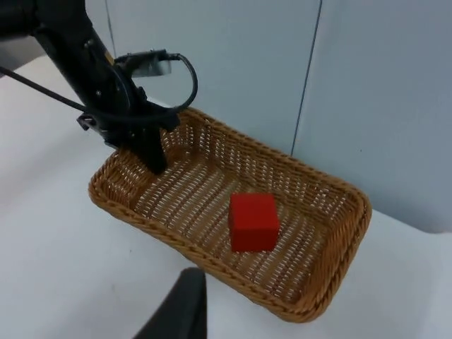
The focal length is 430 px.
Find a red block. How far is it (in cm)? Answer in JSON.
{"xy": [253, 220], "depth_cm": 57.9}
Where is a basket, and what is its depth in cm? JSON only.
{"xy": [179, 206], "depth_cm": 65.8}
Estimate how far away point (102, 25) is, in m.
0.847
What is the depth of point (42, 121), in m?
0.820
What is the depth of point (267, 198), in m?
0.607
